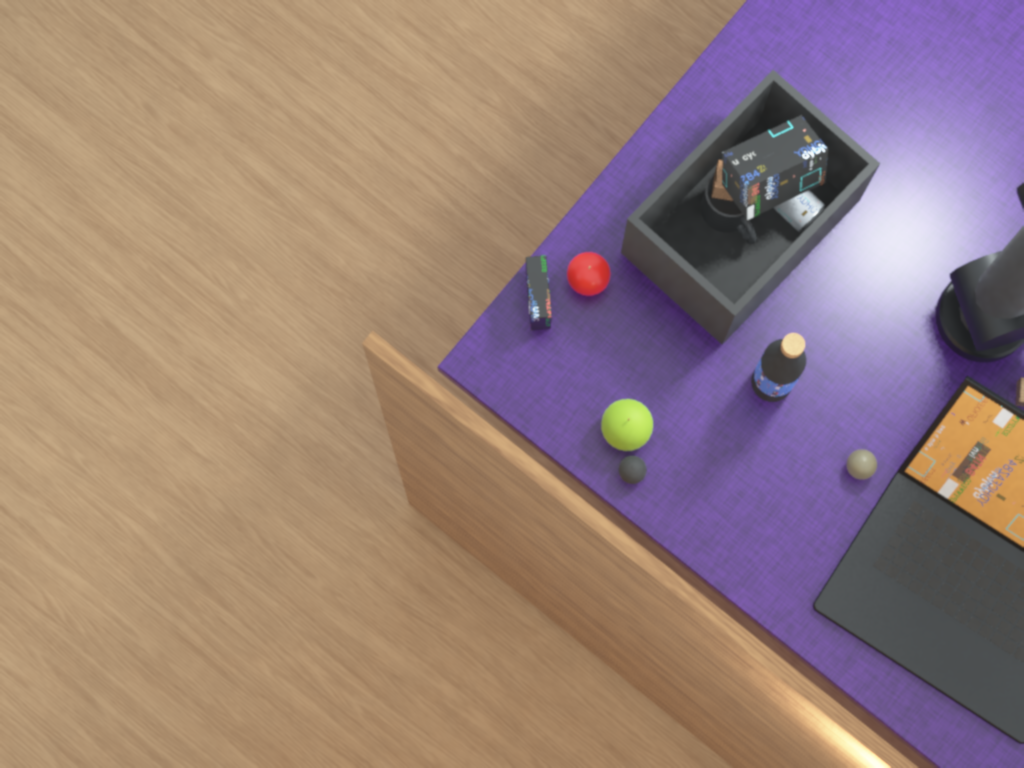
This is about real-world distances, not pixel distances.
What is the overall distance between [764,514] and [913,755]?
35.30 inches

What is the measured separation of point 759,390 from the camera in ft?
9.627

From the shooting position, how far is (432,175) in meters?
3.841

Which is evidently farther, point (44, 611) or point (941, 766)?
point (44, 611)

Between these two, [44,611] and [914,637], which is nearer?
[914,637]

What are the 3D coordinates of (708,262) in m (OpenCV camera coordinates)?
(0.285, -0.176, 3.005)

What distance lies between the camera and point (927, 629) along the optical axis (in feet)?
9.457

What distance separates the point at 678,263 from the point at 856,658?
605mm

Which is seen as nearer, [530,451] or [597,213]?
[597,213]

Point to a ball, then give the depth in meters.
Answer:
[861, 464], 2.902 meters

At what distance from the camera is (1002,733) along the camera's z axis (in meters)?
2.864

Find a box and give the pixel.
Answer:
(538, 293)

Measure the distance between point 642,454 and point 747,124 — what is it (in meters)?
0.502

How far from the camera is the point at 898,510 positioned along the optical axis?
2.918m

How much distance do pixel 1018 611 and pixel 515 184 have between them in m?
1.366

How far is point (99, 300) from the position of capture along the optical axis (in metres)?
3.787

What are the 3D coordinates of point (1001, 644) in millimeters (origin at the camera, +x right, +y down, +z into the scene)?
(681, 362, 2878)

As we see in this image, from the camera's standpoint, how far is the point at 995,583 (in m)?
2.897

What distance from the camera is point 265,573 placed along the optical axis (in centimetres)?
368.0
